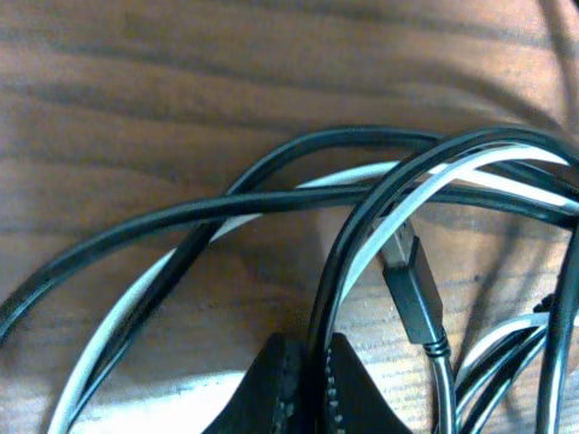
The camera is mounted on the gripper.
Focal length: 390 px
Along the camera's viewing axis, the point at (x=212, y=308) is 91 millimetres out.
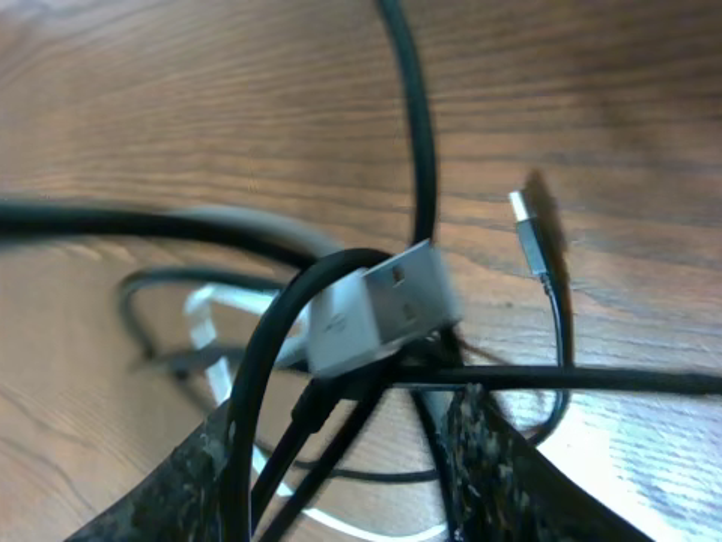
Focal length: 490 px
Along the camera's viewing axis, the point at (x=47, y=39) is 467 millimetres out.
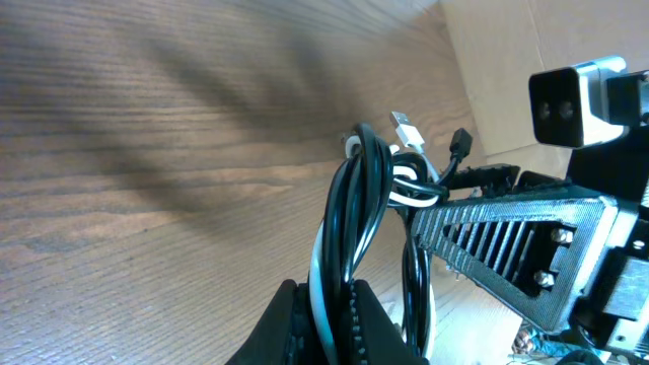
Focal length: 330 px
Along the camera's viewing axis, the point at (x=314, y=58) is 417 millimetres out.
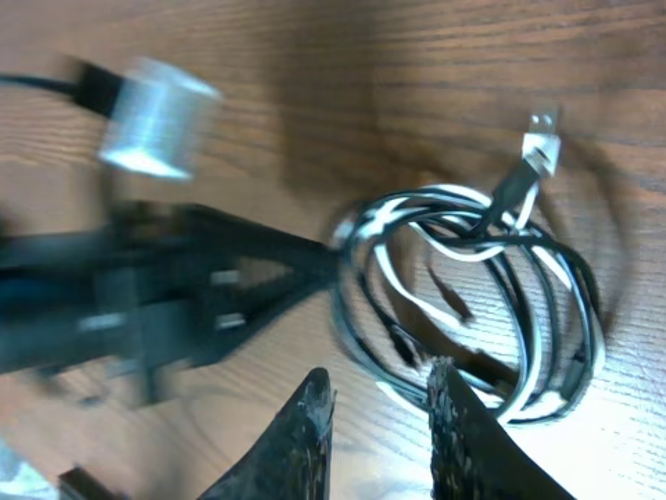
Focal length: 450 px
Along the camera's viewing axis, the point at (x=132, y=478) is 522 millimetres out.
